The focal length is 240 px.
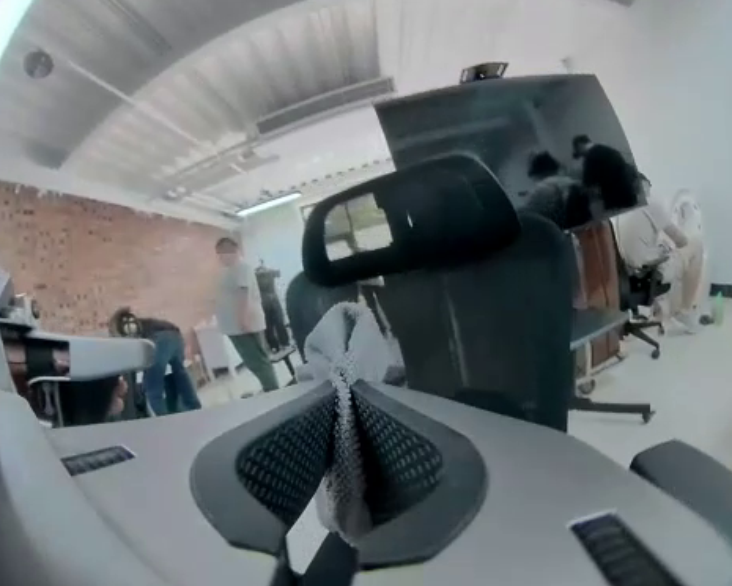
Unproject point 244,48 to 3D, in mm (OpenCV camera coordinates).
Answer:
(-1145, -2344, 1387)

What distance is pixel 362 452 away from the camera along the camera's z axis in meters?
0.10

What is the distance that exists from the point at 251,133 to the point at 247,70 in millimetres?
1196

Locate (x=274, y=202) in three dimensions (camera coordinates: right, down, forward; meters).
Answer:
(-2.059, -2.018, 4.849)

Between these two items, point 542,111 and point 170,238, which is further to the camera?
point 170,238

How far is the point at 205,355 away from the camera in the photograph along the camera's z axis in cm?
366.4

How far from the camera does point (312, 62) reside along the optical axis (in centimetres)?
186.7

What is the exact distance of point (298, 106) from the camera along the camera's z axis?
7.749 ft

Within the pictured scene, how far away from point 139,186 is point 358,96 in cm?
384.7

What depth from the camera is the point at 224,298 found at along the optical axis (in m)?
2.32

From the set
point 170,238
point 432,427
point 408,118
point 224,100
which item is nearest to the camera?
point 432,427

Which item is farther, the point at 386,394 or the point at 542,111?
the point at 542,111

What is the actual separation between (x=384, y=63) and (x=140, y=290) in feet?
15.58

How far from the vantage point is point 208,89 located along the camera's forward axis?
1705mm

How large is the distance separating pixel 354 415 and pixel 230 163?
4.12m

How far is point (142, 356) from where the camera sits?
14.4 centimetres

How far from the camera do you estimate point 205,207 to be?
4168 mm

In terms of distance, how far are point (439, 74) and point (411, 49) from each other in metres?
0.76

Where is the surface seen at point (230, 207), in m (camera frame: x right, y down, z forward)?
(-3.110, -1.914, 4.697)

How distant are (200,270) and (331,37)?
445.9 cm

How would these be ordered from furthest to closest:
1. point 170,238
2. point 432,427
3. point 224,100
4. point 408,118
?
point 170,238 > point 224,100 > point 408,118 > point 432,427

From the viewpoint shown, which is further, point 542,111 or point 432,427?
point 542,111

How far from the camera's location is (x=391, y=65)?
219.5cm
